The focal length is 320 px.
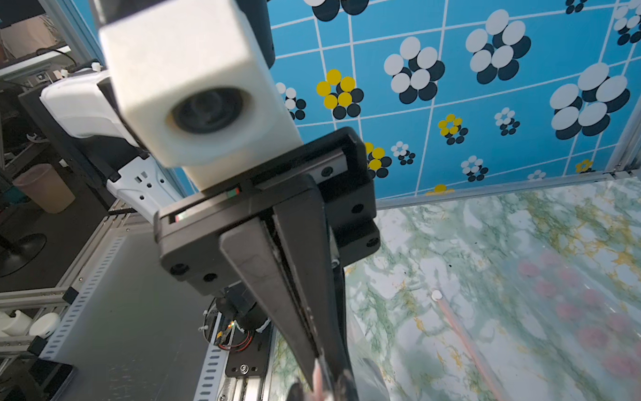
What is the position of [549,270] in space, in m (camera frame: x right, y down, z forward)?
(0.384, 0.112, 0.541)

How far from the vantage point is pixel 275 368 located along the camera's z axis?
496 mm

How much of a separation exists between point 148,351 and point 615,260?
0.826 meters

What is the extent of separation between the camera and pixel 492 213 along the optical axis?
0.648 meters

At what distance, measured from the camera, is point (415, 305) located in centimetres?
53.4

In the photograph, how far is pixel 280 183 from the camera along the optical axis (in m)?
0.133

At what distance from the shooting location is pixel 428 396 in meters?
0.433

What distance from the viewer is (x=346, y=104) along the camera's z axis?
63.4 cm

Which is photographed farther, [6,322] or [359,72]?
[6,322]

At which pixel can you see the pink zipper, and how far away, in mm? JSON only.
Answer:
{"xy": [497, 392], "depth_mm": 423}

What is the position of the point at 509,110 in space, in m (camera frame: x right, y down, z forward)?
(0.361, -0.158, 0.634)

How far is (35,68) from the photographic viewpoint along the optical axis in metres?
0.675

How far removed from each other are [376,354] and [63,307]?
700 mm

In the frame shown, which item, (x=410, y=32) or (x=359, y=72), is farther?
(x=359, y=72)

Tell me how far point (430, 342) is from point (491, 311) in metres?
0.111

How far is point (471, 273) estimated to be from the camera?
561 millimetres

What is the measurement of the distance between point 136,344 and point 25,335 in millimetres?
307

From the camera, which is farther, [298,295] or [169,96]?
[298,295]
